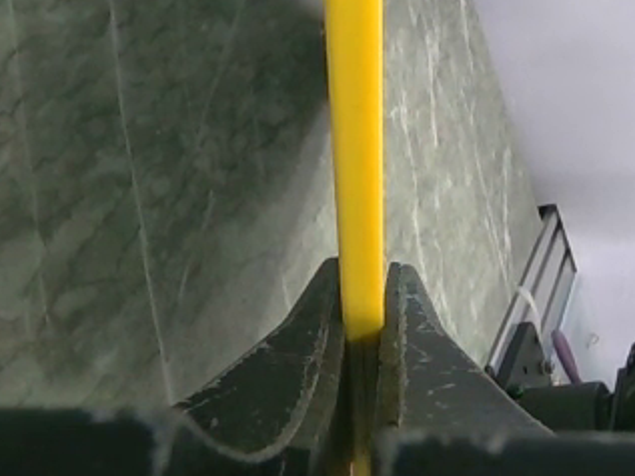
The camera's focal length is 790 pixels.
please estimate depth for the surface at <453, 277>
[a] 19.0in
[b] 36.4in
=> a
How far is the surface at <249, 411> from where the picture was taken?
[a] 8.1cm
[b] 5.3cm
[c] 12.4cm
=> a
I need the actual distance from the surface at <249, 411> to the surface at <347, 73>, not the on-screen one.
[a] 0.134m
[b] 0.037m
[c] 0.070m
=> b
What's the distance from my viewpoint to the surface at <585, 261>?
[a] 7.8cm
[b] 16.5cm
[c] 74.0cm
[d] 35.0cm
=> c
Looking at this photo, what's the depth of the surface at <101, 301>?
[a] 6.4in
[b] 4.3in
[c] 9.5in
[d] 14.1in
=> c
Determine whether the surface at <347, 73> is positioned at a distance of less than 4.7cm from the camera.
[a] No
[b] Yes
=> a
